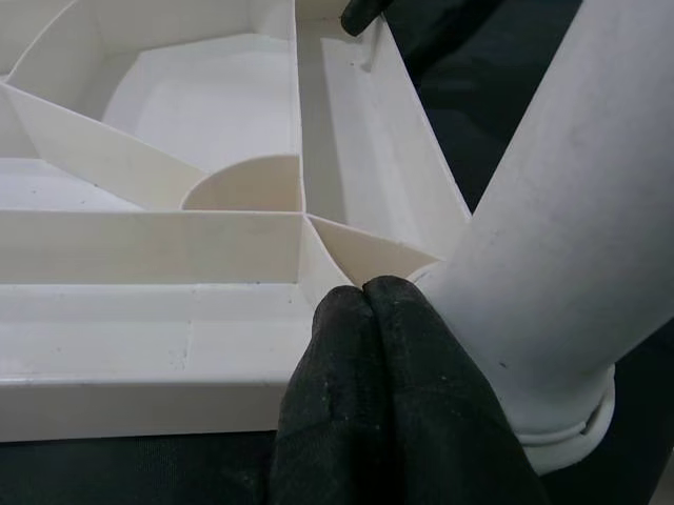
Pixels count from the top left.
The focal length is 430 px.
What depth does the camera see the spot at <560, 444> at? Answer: 84 millimetres
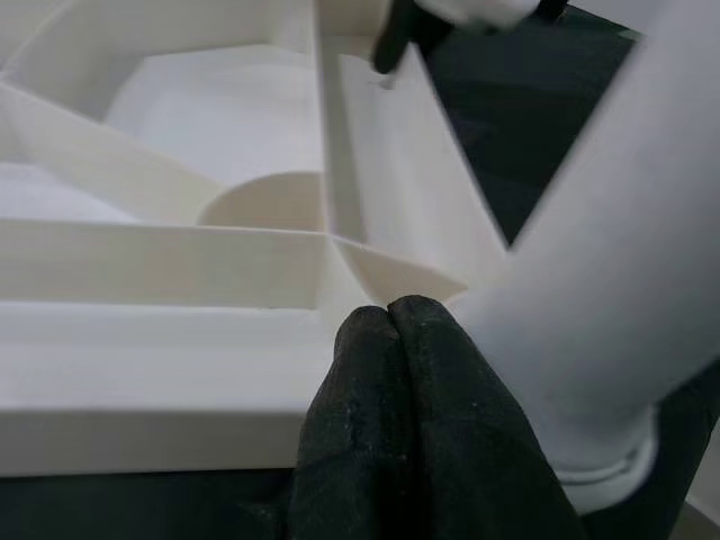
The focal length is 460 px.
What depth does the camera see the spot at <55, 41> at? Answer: 234 millimetres
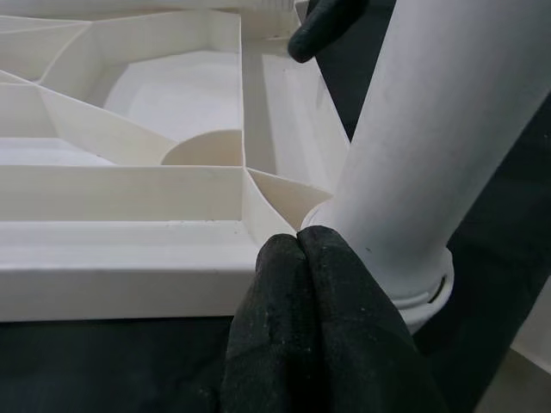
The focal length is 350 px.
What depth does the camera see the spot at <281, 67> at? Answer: 325 millimetres
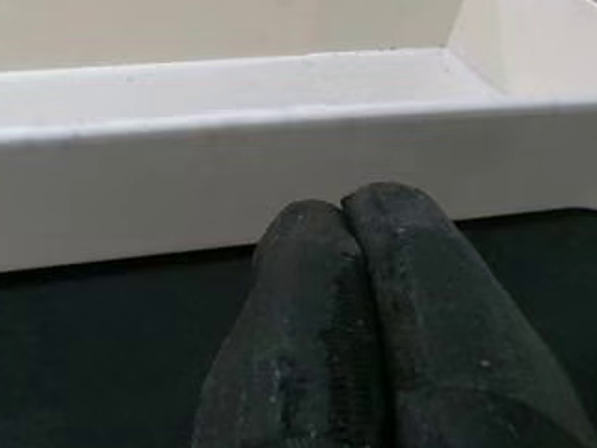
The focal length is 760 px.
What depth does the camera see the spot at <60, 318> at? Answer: 143 millimetres
